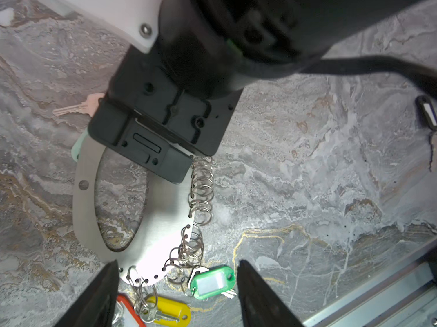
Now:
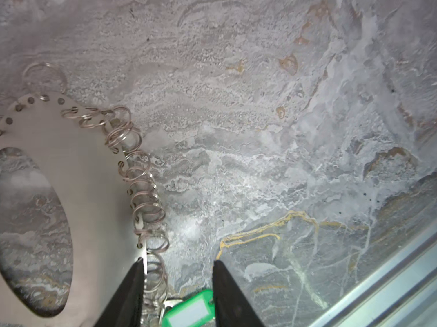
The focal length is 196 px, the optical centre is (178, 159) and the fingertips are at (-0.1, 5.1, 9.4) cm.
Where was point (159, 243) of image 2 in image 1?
[201, 218]
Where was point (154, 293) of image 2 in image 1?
[190, 258]
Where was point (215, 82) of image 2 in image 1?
[257, 124]
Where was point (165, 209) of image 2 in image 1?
[211, 196]
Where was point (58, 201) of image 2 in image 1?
[144, 169]
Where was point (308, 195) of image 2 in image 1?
[306, 215]
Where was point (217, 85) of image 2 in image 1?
[257, 126]
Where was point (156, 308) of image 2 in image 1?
[189, 269]
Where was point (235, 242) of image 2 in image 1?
[252, 235]
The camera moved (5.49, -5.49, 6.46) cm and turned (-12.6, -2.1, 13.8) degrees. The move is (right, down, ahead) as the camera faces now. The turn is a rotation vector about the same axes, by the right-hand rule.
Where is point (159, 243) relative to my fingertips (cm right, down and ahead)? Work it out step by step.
Match in image 1: (201, 218)
Lens distortion: small
Without the rotation = (201, 218) rotated by (12.6, 2.1, -13.8) degrees = (215, 166)
Shift in y = 166 - 243 = -77 px
Pixels from centre = 166 - 159 = 7 px
Depth = (focal length * move down - pixels from centre * move ahead) / shift = (196 * (-5.49) - 7 * 6.46) / (-77) = (-1076.04 - 45.22) / (-77) = -1121.26 / (-77) = 14.6 cm
Right of the camera ~ -1.4 cm
Down from the camera ~ 5.9 cm
From the fingertips = (right, down, depth) - fingertips = (-1.4, 5.9, 14.6) - (-0.1, 5.1, 9.4) = (-1.3, 0.8, 5.2) cm
Between the fingers? no
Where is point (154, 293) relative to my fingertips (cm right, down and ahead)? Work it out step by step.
Match in image 1: (190, 258)
Lens distortion: small
Without the rotation = (190, 258) rotated by (12.6, 2.1, -13.8) degrees = (213, 203)
Shift in y = 203 - 293 = -90 px
Pixels from centre = 203 - 159 = 44 px
Depth = (focal length * move down - pixels from centre * move ahead) / shift = (196 * (-5.49) - 44 * 6.46) / (-90) = (-1076.04 - 284.24) / (-90) = -1360.28 / (-90) = 15.1 cm
Right of the camera ~ -1.8 cm
Down from the camera ~ 9.7 cm
From the fingertips = (right, down, depth) - fingertips = (-1.8, 9.7, 15.1) - (-0.1, 5.1, 9.4) = (-1.7, 4.6, 5.7) cm
Between the fingers? no
